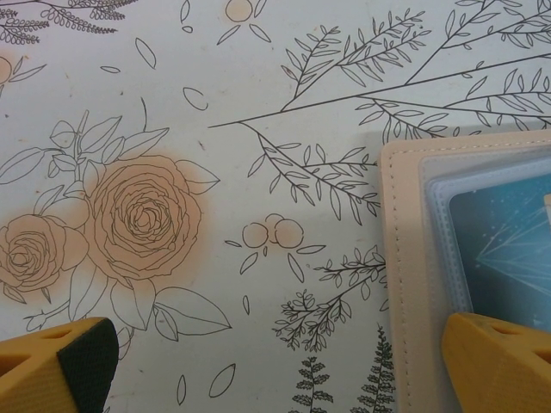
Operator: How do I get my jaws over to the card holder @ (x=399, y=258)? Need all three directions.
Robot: Right 3.7 cm, up 1.3 cm, forward 1.7 cm
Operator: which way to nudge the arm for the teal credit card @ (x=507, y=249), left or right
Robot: Right
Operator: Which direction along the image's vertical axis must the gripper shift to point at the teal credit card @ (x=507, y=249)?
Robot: Up
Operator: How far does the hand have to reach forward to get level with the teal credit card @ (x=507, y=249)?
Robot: 0.8 cm
